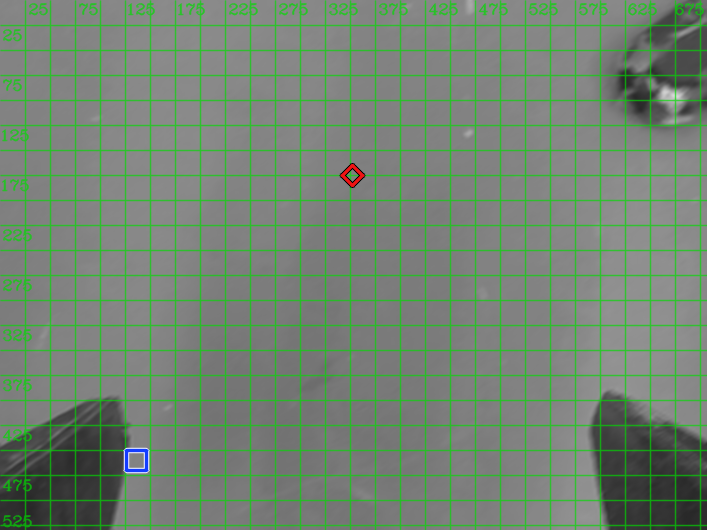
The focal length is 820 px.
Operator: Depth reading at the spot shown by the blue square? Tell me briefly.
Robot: Estimated at 12.3 in.
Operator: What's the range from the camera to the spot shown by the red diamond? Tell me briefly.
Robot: That's 13.4 in.
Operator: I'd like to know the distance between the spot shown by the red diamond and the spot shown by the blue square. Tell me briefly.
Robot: 5.7 in or so.
